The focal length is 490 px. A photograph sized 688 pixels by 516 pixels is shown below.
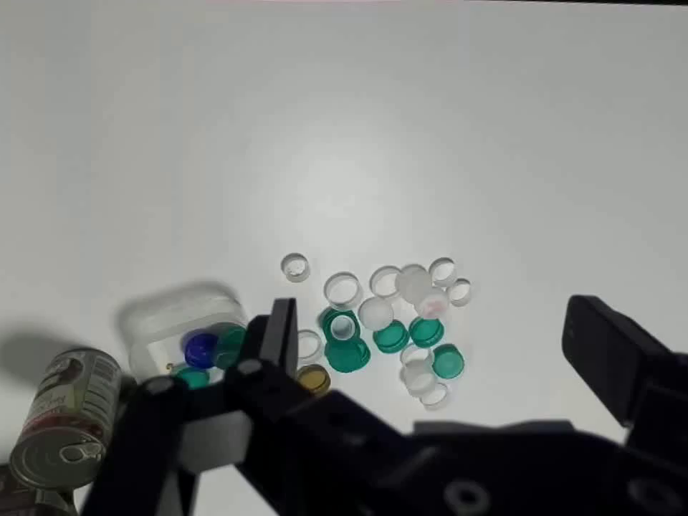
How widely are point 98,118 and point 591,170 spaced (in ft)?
1.63

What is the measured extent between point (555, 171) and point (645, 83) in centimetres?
12.4

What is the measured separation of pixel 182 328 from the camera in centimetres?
50.4

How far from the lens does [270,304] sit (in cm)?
51.4

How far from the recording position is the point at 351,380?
599 millimetres

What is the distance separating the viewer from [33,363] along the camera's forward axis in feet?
1.57

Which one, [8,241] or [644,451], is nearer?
[644,451]

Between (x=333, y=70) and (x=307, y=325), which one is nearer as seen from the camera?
(x=333, y=70)

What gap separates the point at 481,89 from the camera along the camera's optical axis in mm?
470

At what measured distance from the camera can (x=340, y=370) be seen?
1.864 feet

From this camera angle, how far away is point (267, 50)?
0.41 meters

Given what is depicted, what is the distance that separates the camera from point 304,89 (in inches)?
16.83

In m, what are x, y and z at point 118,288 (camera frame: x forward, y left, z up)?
(0.467, 0.216, -0.029)

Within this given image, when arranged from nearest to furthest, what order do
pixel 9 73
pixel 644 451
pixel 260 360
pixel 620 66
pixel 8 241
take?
pixel 644 451 → pixel 260 360 → pixel 9 73 → pixel 8 241 → pixel 620 66

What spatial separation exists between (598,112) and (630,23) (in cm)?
8.5

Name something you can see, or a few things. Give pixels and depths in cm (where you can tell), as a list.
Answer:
- table (330,165): 46.5 cm
- can (74,401): 42.4 cm
- blue cap (201,350): 50.4 cm
- clear bowl (190,310)

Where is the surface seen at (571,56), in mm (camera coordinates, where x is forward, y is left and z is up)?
(480, -220, 195)

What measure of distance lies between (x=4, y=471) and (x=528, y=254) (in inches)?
24.46
